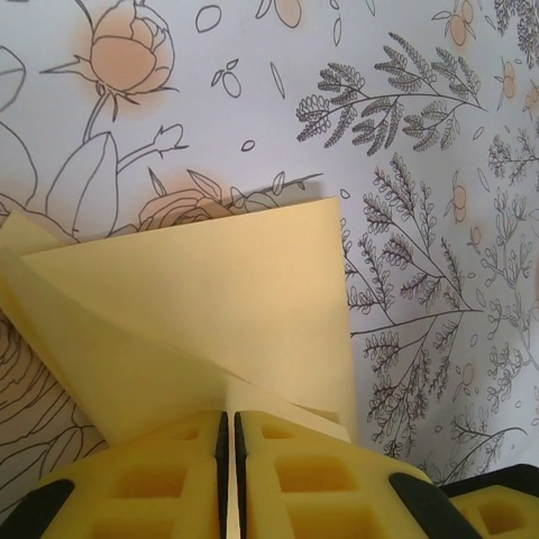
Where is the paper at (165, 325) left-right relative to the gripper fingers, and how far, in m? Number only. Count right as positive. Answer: -0.013
